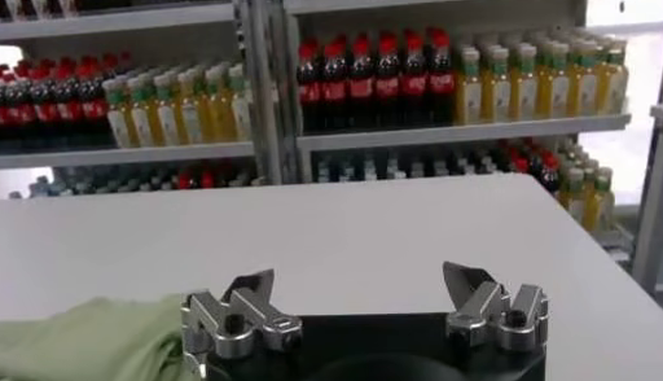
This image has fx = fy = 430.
spatial distance point 95,158 to point 84,143 (centimetres) ... 7
excess range of point 84,143 relative to point 629,328 (centimetres) ... 93
real distance point 352,127 to point 152,79 (centimetres) ... 60
